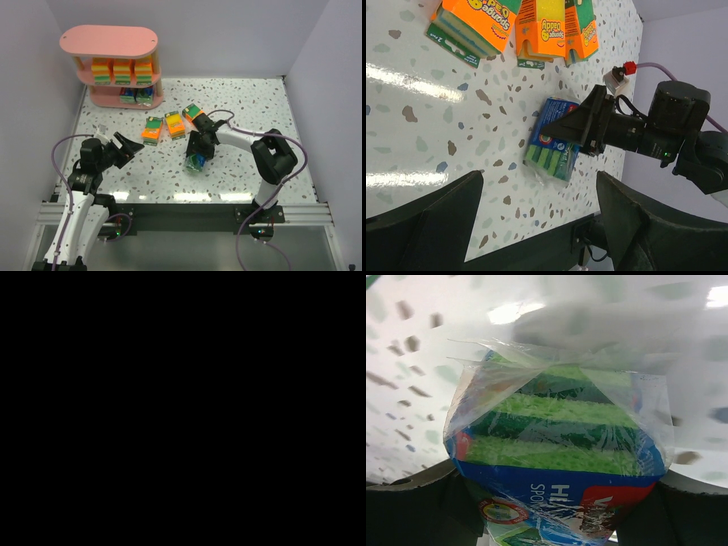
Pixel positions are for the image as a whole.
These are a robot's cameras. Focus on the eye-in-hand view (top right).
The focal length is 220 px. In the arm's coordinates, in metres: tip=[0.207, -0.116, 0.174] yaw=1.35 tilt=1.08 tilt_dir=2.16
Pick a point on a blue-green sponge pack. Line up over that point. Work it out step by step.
Blue-green sponge pack: at (553, 144)
Where the gripper would land: (425, 144)
Gap right in the picture: about 0.183 m
Gap up in the picture: about -0.019 m
Picture right, in the arm's axes = (cos(yaw), sin(yaw)) = (cos(1.35), sin(1.35)) = (0.219, 0.976)
Picture up, in the arm's axes = (-sin(yaw), cos(yaw)) = (-0.976, 0.219)
Move = gap right * picture right + gap up * picture up = 0.183 * (0.219, 0.976) + (-0.019) * (-0.976, 0.219) = (0.059, 0.174) m
Target = tip + move = (0.207, -0.116) + (0.059, 0.174) = (0.266, 0.058) m
Length of the move = sqrt(0.059^2 + 0.174^2) = 0.184 m
Lined up to begin with (within 0.02 m)? 0.184 >= 0.02, so no
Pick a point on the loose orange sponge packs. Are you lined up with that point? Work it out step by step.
Loose orange sponge packs: at (544, 28)
Where the gripper would land: (425, 144)
Gap right in the picture: about 0.156 m
Gap up in the picture: about 0.156 m
Picture right, in the arm's axes = (cos(yaw), sin(yaw)) = (cos(1.35), sin(1.35)) = (0.219, 0.976)
Picture up, in the arm's axes = (-sin(yaw), cos(yaw)) = (-0.976, 0.219)
Move = gap right * picture right + gap up * picture up = 0.156 * (0.219, 0.976) + 0.156 * (-0.976, 0.219) = (-0.118, 0.186) m
Target = tip + move = (0.207, -0.116) + (-0.118, 0.186) = (0.089, 0.070) m
Length of the move = sqrt((-0.118)^2 + 0.186^2) = 0.220 m
Lined up (within 0.02 m)? 0.220 >= 0.02, so no
